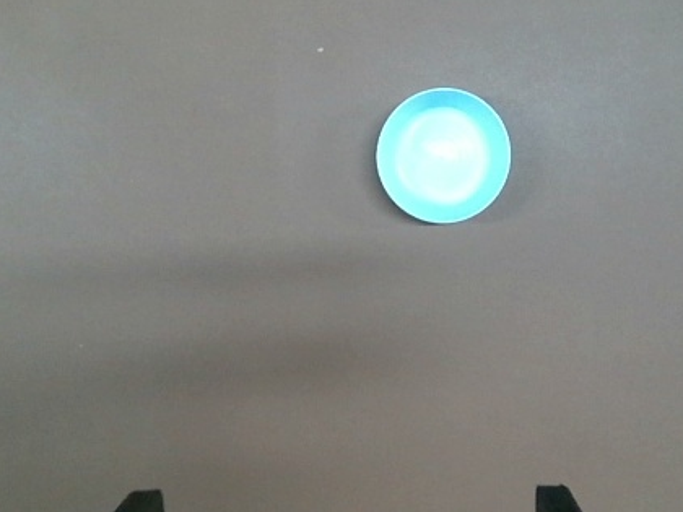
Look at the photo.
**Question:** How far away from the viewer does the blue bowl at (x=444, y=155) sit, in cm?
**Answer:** roughly 59.1 centimeters

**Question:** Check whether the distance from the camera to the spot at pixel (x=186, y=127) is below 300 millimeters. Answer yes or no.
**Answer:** no

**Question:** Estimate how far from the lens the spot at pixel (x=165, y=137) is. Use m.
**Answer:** roughly 0.628 meters

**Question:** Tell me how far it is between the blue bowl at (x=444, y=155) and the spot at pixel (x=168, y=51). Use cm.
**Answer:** roughly 28.1 centimeters

